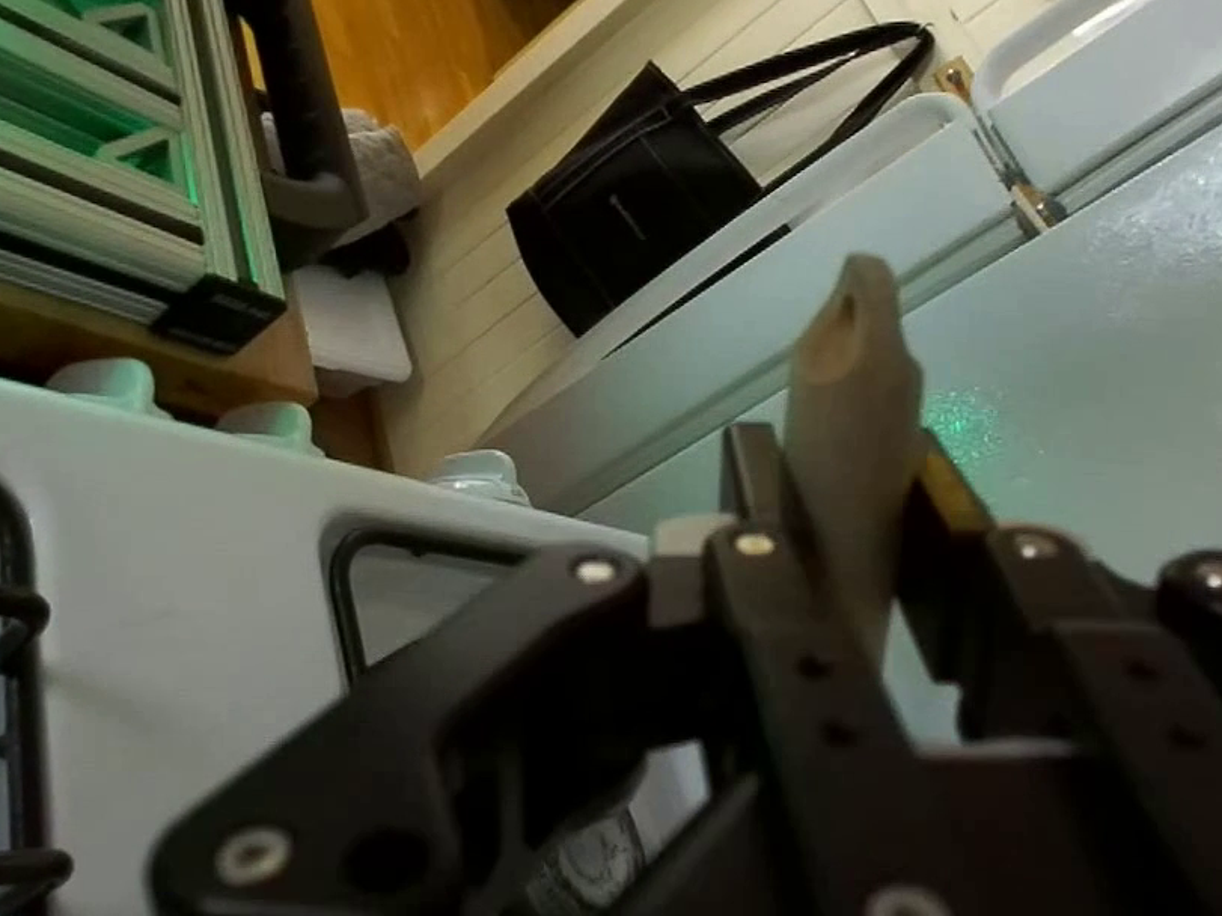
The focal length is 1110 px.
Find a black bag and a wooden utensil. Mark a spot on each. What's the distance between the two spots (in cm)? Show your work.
Black bag: pixel (629, 199), depth: about 158.3 cm
Wooden utensil: pixel (850, 398), depth: about 14.4 cm
Offset in the image plane: about 25.8 cm
Depth offset = 158.3 - 14.4 = 143.9 cm
Total distance = sqrt(offset in the image plane^2 + depth offset^2) = sqrt(25.8^2 + 143.9^2) = 146.2 cm
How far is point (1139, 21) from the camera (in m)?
0.58
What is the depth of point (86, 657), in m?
0.28
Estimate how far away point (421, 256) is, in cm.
194.2
